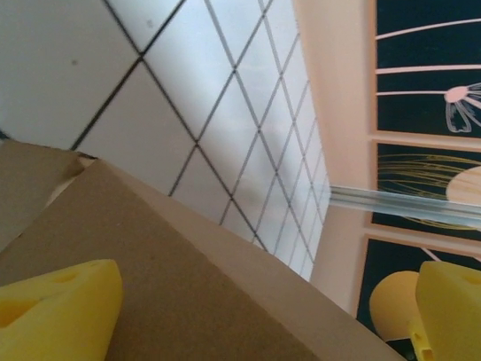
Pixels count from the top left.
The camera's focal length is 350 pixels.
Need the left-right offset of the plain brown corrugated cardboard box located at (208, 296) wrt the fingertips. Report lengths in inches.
Best guess: 0.6 inches left.
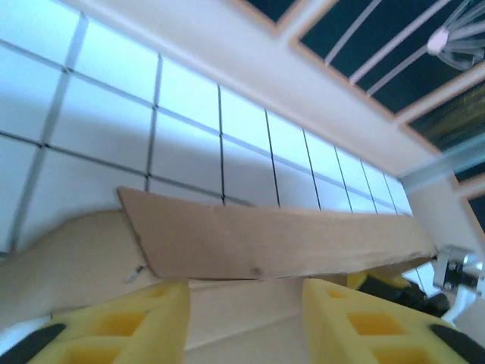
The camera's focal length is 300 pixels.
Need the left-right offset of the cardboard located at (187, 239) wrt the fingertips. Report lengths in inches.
Best guess: 0.8 inches left.
